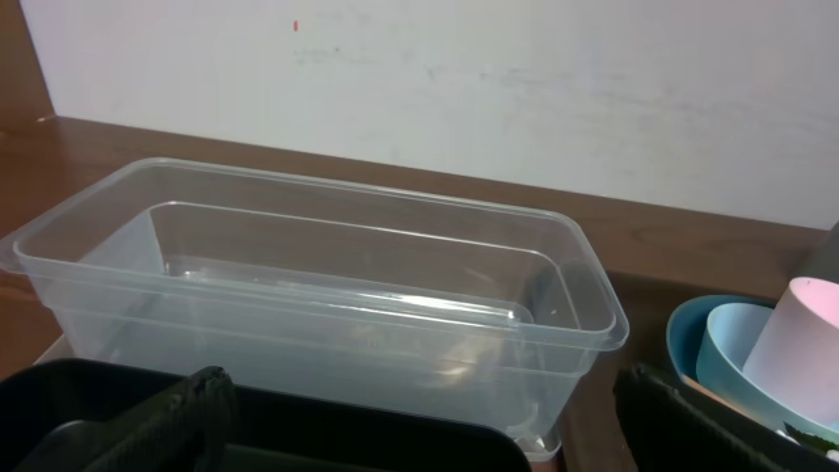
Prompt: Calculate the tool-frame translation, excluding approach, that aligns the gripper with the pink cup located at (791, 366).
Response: The in-plane displacement from the gripper axis to the pink cup located at (791, 366) amounts to 24.5 cm right and 12.9 cm down.

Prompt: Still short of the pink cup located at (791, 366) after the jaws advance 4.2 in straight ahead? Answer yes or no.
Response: yes

